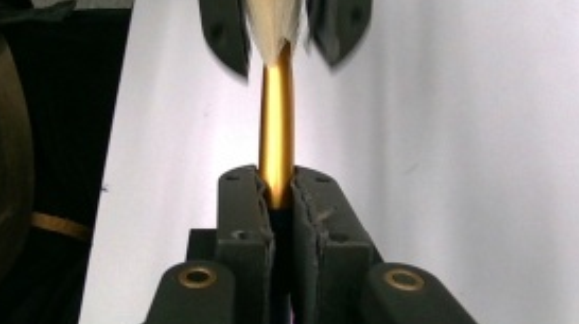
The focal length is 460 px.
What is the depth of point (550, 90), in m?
0.20
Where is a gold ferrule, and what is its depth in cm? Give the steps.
Pixel: (274, 142)
Edges: (276, 62), (276, 208)
Span in the image = 208 - 62 = 146 px
Real span ≈ 3.0 cm
Depth = focal length * real span / span in the image = 460 * 3.0 / 146 = 9.5 cm
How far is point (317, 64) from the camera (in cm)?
22.3
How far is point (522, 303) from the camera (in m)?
0.17
